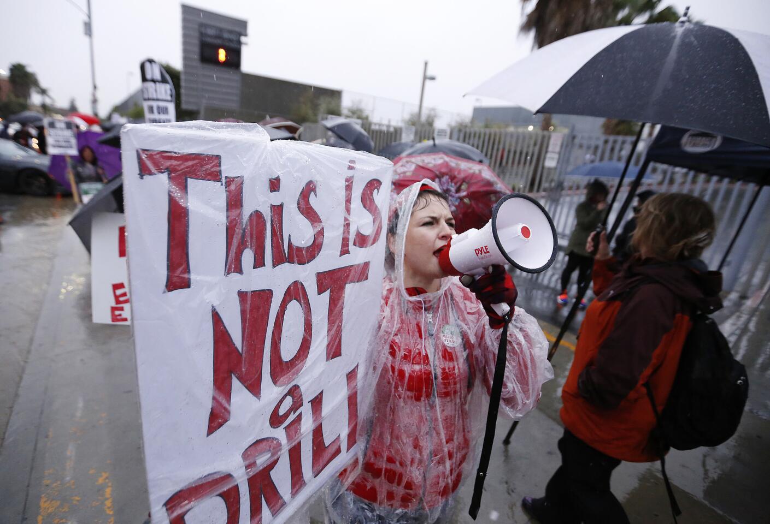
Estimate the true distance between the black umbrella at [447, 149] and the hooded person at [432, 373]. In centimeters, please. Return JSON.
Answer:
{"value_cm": 267.6}
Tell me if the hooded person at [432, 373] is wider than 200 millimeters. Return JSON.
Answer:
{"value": true}
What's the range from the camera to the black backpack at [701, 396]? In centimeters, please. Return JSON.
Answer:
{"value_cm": 139.9}
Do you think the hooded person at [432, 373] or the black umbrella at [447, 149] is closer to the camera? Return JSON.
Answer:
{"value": "hooded person"}
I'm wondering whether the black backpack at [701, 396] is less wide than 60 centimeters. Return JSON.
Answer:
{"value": true}
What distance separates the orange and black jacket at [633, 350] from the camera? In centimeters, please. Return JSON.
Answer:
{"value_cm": 138.2}
